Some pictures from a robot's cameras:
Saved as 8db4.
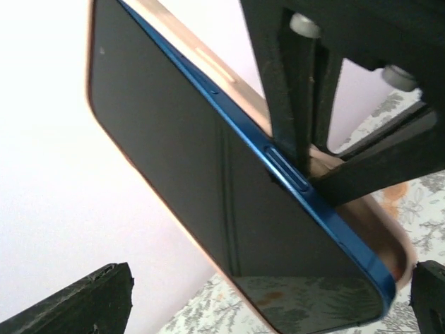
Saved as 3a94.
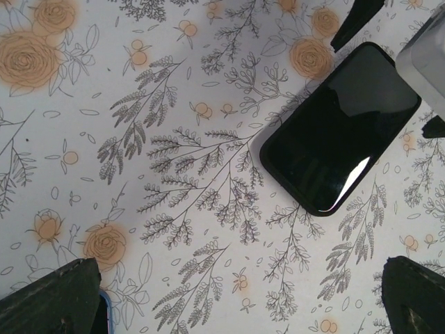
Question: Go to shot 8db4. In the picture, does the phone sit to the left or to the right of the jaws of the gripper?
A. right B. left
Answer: A. right

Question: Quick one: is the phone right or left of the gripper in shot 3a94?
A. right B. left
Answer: A. right

